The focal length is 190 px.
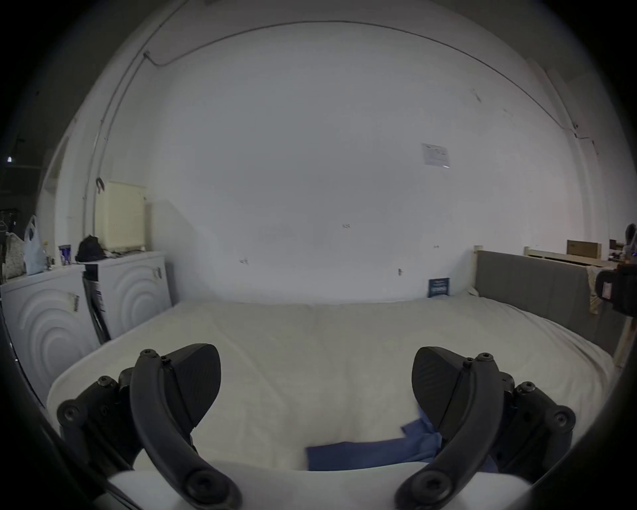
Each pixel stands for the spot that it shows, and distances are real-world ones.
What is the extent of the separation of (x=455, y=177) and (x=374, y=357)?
4.242 ft

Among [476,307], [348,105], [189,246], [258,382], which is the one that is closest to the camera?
[258,382]

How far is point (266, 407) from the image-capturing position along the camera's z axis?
34.5cm

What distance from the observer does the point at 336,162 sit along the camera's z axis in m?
1.059

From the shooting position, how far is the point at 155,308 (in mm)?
884

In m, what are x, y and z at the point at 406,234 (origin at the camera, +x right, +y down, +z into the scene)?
(0.547, -0.136, 1.092)

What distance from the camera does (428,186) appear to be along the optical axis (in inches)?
41.60

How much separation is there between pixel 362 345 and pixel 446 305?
2.094ft

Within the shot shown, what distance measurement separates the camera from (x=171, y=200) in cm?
110.6

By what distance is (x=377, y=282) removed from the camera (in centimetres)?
112.2

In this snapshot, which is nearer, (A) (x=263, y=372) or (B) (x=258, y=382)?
(B) (x=258, y=382)

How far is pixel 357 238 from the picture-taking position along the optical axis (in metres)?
1.101

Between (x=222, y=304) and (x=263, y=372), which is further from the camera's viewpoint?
(x=222, y=304)

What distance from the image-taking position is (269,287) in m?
1.140

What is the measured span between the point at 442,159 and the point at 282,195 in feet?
3.731

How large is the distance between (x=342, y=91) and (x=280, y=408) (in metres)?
1.663

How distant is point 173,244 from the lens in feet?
3.741

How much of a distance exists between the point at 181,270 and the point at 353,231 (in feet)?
4.094

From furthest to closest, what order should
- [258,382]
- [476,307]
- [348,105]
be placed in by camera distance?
[348,105]
[476,307]
[258,382]

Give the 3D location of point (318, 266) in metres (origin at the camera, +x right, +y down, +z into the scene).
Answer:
(0.000, 0.063, 1.121)

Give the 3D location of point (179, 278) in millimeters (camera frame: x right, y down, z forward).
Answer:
(-1047, 165, 1164)

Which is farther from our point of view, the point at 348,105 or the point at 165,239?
the point at 165,239

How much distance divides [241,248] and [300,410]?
38.89 inches
